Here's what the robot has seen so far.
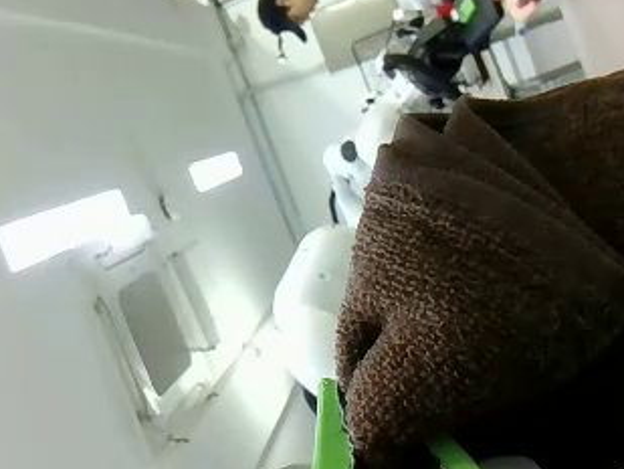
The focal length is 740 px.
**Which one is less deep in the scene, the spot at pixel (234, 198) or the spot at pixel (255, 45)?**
The spot at pixel (234, 198)

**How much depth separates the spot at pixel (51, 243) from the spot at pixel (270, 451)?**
1.3m

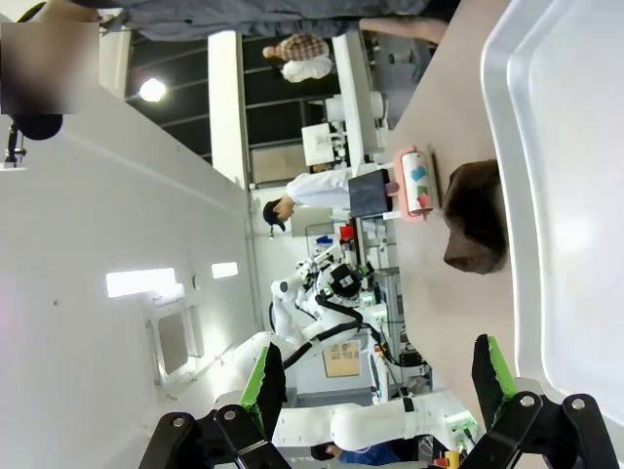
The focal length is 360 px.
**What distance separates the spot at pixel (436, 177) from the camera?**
0.6m

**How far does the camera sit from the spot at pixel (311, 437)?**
0.8m

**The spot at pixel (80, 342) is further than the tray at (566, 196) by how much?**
1.6m

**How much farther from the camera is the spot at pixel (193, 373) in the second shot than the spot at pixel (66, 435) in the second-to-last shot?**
0.9m

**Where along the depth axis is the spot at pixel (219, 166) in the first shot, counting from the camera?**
5.1m

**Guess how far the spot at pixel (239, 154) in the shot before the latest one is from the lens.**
5.7m

